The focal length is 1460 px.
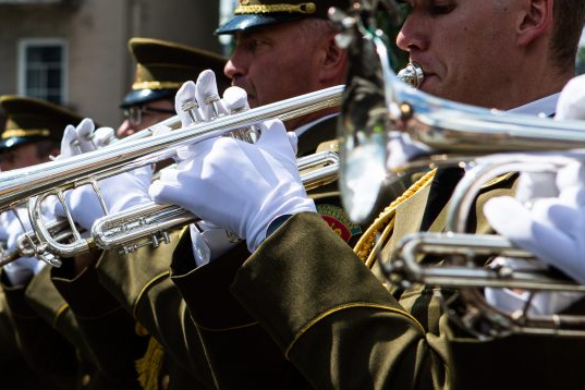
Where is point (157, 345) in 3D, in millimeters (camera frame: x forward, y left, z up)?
(3852, 358, -400)

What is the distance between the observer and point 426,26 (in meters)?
2.63

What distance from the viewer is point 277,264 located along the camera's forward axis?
93.6 inches

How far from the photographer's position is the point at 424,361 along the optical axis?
2.22m

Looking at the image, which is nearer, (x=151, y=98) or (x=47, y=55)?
(x=151, y=98)

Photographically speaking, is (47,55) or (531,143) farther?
(47,55)

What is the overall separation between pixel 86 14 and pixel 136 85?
2065 cm

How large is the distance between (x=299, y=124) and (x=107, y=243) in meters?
0.73

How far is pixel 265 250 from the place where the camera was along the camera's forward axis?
7.84 ft

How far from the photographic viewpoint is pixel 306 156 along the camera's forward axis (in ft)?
11.5

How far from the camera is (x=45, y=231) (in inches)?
144

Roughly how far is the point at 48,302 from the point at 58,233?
596mm

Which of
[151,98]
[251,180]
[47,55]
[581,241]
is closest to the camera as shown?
[581,241]

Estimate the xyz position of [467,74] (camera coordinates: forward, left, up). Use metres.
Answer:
(2.62, -0.31, 0.22)

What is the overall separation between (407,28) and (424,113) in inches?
37.4

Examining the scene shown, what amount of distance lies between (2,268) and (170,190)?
214cm

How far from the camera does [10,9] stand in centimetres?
2586

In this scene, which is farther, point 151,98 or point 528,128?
point 151,98

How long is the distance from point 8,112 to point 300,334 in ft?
15.1

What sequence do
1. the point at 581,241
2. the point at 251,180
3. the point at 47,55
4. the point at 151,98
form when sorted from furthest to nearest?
1. the point at 47,55
2. the point at 151,98
3. the point at 251,180
4. the point at 581,241

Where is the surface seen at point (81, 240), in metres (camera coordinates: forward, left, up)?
(3.60, 0.52, -0.11)

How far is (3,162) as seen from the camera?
6.71m

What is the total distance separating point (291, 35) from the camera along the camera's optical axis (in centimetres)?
406
